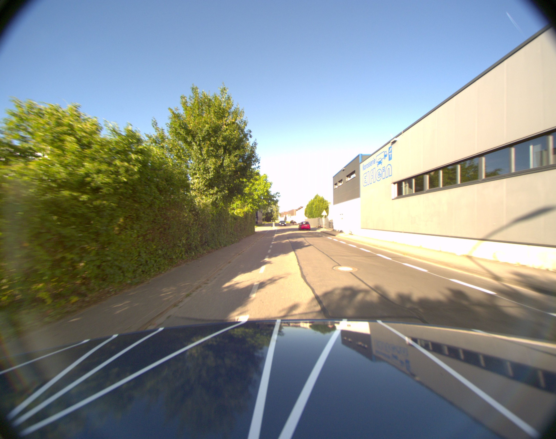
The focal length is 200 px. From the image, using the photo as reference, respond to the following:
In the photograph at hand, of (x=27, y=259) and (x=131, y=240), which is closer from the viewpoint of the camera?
(x=27, y=259)

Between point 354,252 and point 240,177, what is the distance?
7.67m

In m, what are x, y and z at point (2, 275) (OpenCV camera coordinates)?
(-3.89, 0.75, 2.75)

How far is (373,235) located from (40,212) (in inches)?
721

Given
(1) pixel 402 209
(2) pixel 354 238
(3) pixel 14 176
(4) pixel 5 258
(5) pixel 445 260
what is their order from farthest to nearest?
(2) pixel 354 238
(1) pixel 402 209
(5) pixel 445 260
(3) pixel 14 176
(4) pixel 5 258

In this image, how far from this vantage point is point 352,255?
977 centimetres

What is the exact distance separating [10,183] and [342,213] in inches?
1014

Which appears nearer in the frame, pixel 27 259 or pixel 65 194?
pixel 27 259

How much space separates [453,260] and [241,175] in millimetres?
10997

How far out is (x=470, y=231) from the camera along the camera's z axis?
8.18 m

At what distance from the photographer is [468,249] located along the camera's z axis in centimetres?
828

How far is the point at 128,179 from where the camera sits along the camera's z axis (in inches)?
168

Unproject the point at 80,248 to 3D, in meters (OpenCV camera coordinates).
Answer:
(-3.79, 0.51, 3.71)

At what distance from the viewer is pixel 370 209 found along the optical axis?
57.2ft

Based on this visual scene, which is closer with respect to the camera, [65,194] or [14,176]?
[14,176]

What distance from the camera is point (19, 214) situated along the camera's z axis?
9.25 feet

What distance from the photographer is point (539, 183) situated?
19.6ft

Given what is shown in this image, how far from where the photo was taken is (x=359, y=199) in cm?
1962

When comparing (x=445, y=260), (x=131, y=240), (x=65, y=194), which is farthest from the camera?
(x=445, y=260)

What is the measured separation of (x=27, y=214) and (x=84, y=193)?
1.04 metres

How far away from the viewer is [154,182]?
5.45 meters

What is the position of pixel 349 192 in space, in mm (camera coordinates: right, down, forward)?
(8195, -3396, 22798)

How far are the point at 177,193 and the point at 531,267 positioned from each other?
11734 millimetres
